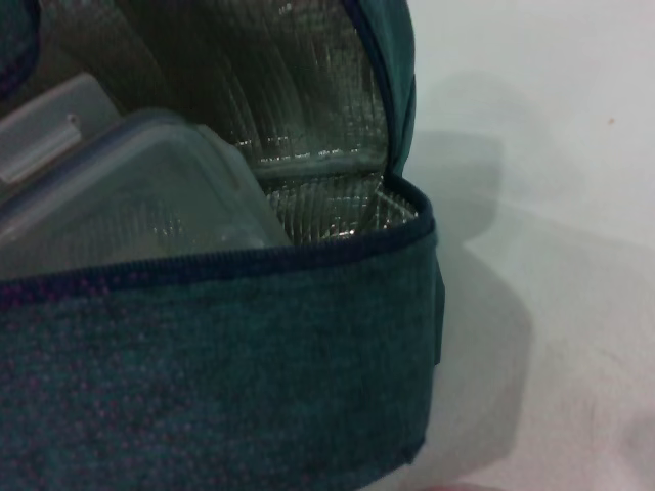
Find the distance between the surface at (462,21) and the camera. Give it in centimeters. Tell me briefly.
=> Somewhere near 40.7 cm.
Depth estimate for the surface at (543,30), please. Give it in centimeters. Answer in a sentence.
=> The camera is 38.5 cm from the surface at (543,30).
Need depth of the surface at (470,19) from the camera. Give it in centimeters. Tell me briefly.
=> 40.7 cm.
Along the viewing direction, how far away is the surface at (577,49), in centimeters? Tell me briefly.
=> 36.9 cm from the camera.
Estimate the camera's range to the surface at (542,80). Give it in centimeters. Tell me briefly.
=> Roughly 36.2 cm from the viewpoint.
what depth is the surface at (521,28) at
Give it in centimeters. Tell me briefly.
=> Around 39.1 cm.
